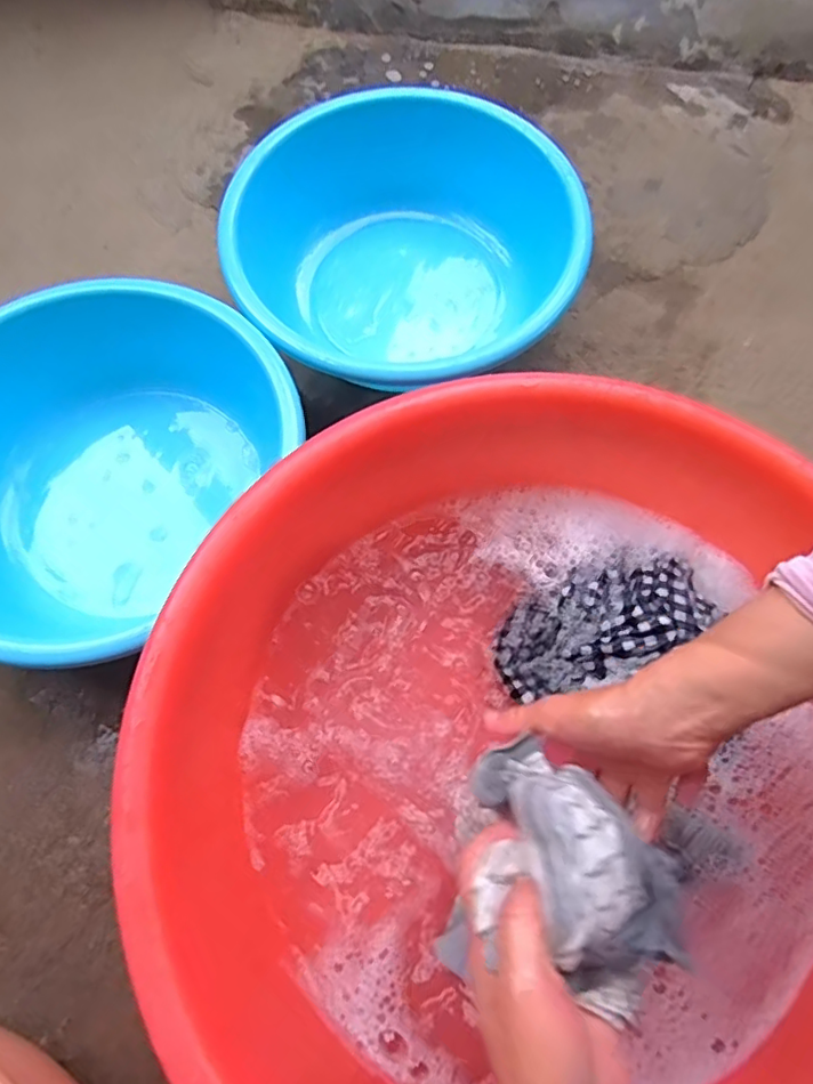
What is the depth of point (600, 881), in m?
0.281
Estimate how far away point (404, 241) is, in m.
0.602
